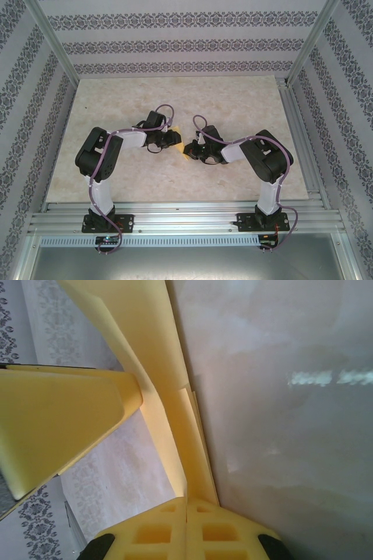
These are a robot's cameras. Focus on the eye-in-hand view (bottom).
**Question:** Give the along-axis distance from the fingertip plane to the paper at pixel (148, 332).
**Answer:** 25 millimeters

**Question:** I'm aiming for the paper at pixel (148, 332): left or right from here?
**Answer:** Left

